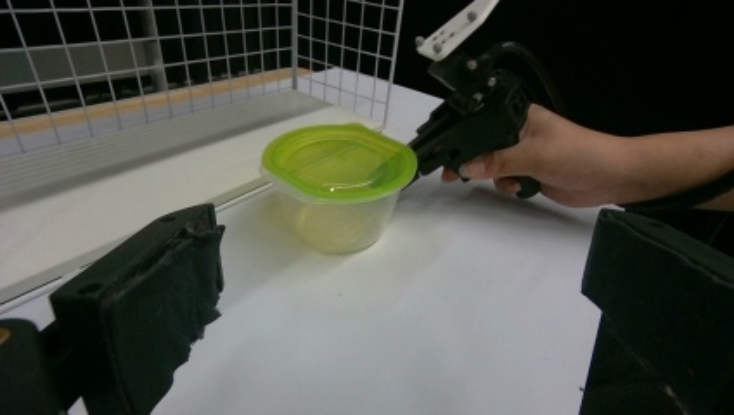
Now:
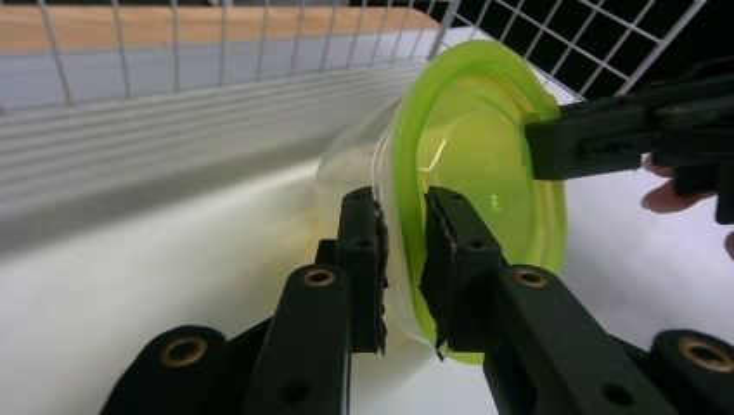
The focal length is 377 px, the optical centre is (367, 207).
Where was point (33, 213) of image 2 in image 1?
[52, 184]
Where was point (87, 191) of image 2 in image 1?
[78, 173]
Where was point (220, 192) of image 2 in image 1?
[153, 164]
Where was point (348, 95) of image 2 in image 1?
[233, 115]
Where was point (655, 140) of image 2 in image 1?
moved
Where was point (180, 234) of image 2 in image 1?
[132, 181]
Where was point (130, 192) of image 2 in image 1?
[102, 171]
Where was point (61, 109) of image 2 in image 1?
[55, 147]
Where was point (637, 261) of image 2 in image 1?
hidden
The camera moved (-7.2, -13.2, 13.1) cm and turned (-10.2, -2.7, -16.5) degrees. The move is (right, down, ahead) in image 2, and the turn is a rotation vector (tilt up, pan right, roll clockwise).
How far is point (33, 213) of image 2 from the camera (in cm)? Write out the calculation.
Match in image 1: (52, 184)
Lens distortion: small
Without the rotation = (52, 184) rotated by (10.2, 2.7, 16.5) degrees = (96, 30)
Shift in y = 30 - 213 = -183 px
Pixels from centre = 30 - 207 = -177 px
Depth = (focal length * move down - pixels from centre * move ahead) / shift = (377 * (-13.2) - (-177) * 13.1) / (-183) = (-4976.4 - (-2318.7)) / (-183) = -2657.7 / (-183) = 14.5 cm
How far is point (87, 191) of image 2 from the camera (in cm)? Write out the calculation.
Match in image 1: (78, 173)
Lens distortion: small
Without the rotation = (78, 173) rotated by (10.2, 2.7, 16.5) degrees = (122, 26)
Shift in y = 26 - 191 = -165 px
Pixels from centre = 26 - 207 = -181 px
Depth = (focal length * move down - pixels from centre * move ahead) / shift = (377 * (-13.2) - (-181) * 13.1) / (-165) = (-4976.4 - (-2371.1)) / (-165) = -2605.3 / (-165) = 15.8 cm
